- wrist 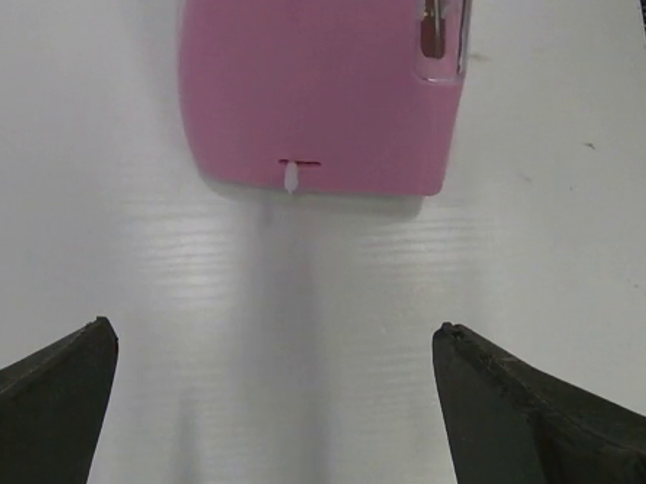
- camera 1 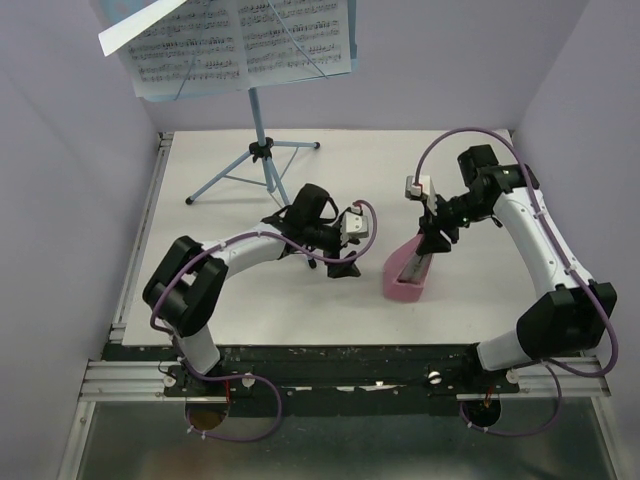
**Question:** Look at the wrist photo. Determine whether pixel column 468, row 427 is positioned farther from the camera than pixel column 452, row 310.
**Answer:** no

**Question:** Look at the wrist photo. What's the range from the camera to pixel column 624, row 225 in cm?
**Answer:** 26.3

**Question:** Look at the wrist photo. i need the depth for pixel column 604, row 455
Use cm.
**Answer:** 7.0

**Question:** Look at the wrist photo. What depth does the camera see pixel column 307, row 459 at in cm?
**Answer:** 22.5

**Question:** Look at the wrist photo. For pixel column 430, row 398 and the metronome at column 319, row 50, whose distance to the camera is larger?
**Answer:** pixel column 430, row 398

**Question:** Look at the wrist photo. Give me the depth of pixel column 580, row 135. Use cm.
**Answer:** 27.3

